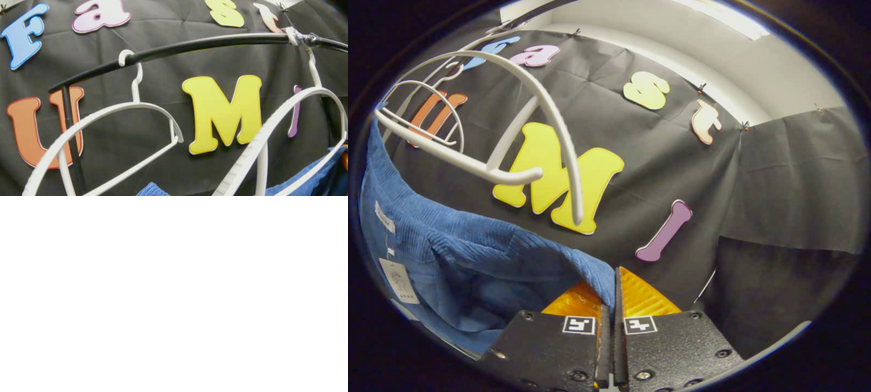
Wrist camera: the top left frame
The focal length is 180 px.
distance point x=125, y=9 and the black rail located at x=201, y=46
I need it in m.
About 0.514 m

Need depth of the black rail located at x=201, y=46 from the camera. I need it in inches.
About 8.1 in

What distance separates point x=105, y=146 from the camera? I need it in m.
About 0.459 m

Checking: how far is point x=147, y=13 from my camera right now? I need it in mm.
About 580 mm

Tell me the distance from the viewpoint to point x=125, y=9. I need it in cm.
About 56.2 cm

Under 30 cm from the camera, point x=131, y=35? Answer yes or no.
No

